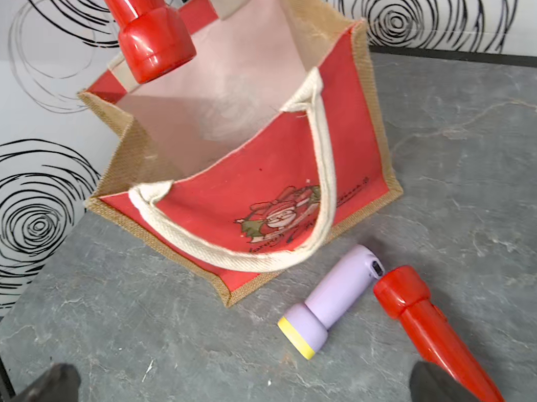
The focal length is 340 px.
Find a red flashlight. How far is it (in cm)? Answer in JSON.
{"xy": [401, 291], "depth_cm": 31.8}
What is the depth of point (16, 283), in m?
0.68
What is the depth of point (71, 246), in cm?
62.8
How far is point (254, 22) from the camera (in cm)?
39.5
